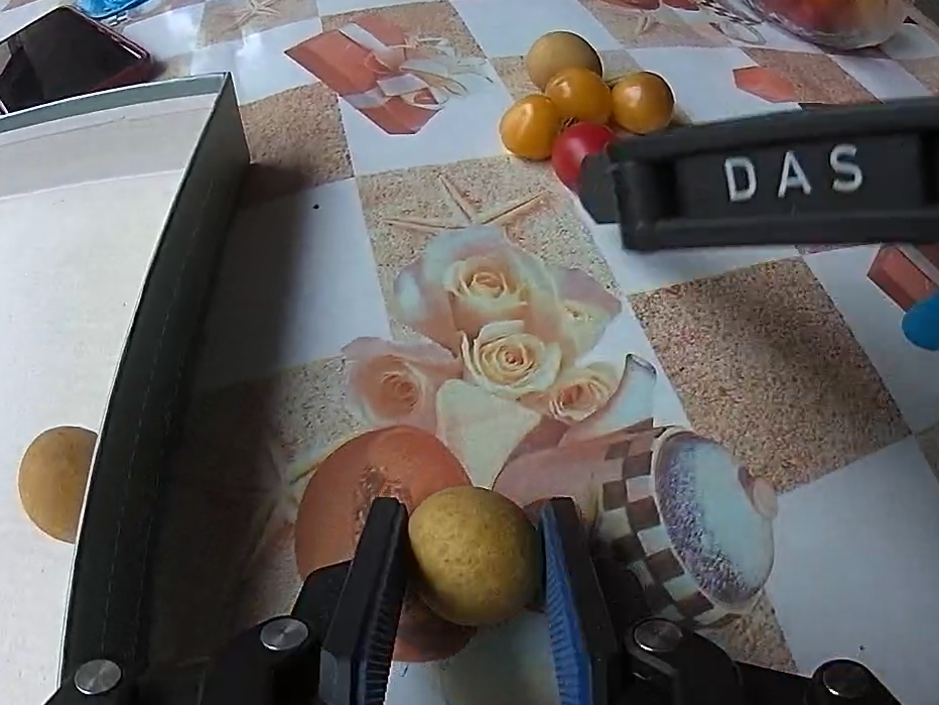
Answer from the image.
Looking at the image, the yellow-green fruit at pixel column 476, row 549 is positioned relative to the red tomato at pixel column 581, row 134 in this vertical direction: down.
toward the red tomato at pixel column 581, row 134, the camera-relative depth direction for the yellow-green fruit at pixel column 476, row 549: farther
